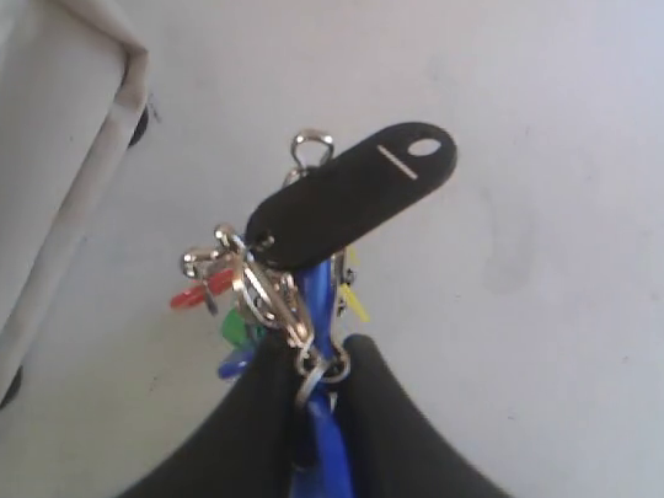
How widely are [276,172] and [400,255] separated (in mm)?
78

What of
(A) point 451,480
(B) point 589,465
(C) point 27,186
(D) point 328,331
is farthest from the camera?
(B) point 589,465

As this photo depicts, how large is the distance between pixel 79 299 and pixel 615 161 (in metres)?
0.296

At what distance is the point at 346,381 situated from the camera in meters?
0.098

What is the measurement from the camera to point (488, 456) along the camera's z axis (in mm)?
320

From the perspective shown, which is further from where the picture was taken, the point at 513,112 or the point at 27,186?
the point at 513,112

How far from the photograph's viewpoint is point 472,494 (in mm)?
71

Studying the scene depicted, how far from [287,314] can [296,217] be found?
0.019 m

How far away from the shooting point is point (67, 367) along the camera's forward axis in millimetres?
285

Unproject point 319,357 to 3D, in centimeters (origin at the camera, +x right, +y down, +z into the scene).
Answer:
(-0.2, 1.9, 10.5)

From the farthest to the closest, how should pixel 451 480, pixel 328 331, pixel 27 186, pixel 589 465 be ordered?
pixel 589 465 > pixel 27 186 > pixel 328 331 > pixel 451 480

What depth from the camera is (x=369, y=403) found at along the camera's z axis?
90 millimetres

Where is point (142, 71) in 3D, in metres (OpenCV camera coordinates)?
(-0.091, -0.085, 0.287)

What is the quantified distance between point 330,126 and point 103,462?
0.197m

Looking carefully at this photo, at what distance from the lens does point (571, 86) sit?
34.6cm

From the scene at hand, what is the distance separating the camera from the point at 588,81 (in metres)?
0.349

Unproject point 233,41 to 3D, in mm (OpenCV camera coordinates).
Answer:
(-52, -109, 313)

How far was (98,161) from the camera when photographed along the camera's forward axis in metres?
0.289

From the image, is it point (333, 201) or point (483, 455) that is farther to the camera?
point (483, 455)

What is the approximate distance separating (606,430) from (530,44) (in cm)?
21.5

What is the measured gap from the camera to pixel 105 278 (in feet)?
0.956
